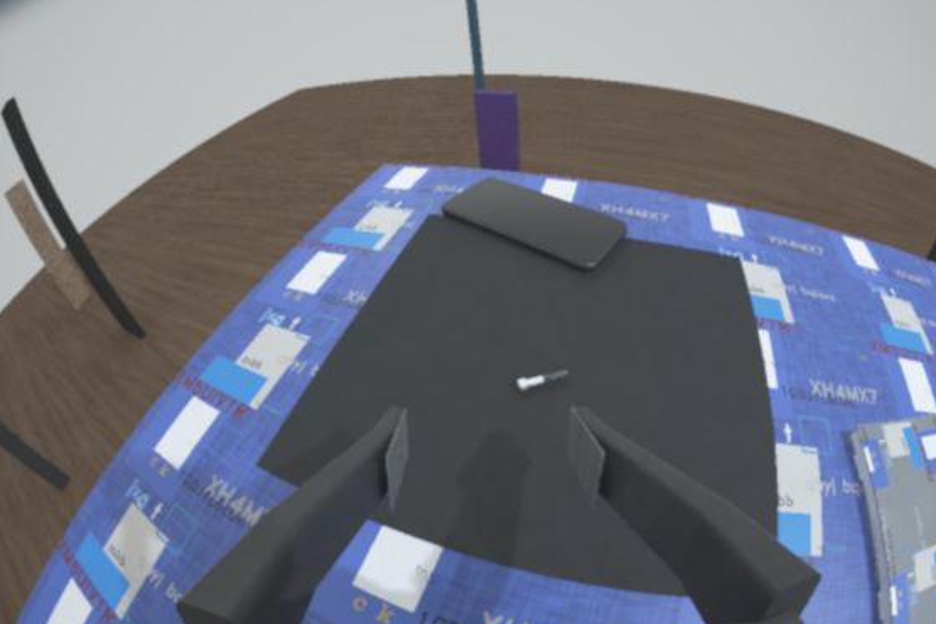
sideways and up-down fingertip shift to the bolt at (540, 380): right 1.2 in, then up 0.2 in
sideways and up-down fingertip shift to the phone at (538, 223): right 1.9 in, then up 3.7 in
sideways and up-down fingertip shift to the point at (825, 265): right 11.7 in, then up 2.7 in
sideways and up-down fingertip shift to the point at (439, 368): left 0.9 in, then up 0.2 in
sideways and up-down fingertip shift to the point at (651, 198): right 6.4 in, then up 4.9 in
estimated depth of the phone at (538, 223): 12.1 in
